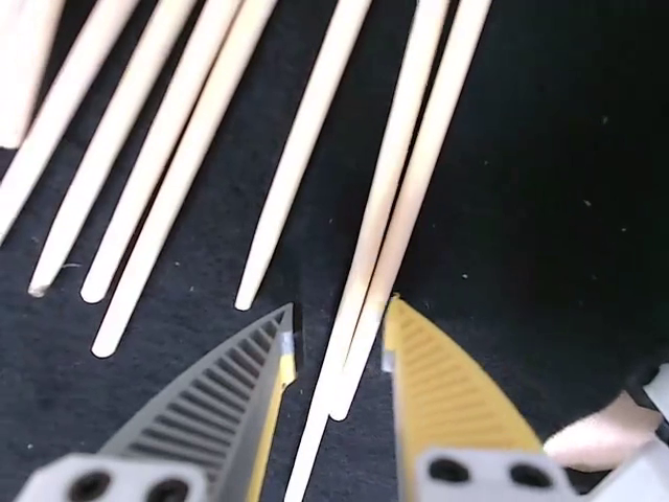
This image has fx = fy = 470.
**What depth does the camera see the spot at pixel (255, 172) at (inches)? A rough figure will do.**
5 in

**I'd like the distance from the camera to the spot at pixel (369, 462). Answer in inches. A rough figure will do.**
6 in

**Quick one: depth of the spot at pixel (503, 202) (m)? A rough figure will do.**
0.12 m

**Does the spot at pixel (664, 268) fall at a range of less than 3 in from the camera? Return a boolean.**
false

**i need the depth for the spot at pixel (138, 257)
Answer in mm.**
127 mm

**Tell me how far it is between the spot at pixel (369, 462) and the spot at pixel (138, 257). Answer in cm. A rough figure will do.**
10 cm

